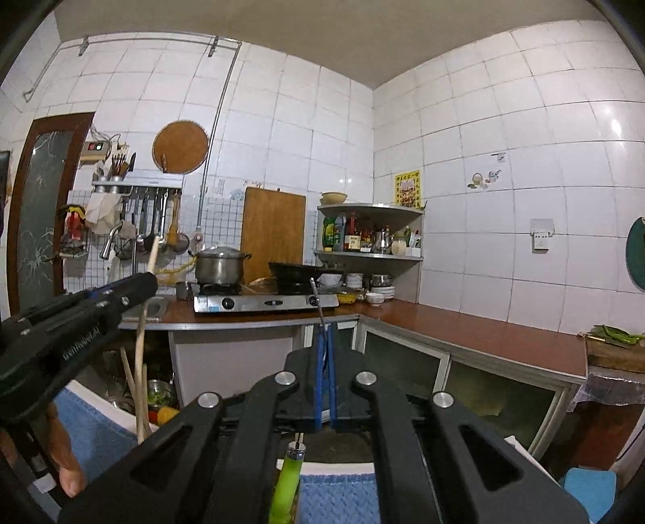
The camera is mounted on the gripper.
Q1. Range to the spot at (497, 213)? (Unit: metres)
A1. The depth is 1.135 metres.

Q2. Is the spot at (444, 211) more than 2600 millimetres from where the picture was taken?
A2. no

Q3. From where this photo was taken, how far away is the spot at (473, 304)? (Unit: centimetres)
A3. 126.1 centimetres.

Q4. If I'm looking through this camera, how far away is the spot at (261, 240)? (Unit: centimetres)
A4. 153.1 centimetres or so.

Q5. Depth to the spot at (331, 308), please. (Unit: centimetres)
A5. The camera is 129.4 centimetres from the spot at (331, 308).

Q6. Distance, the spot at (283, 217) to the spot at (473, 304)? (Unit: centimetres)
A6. It comes to 131.6 centimetres.

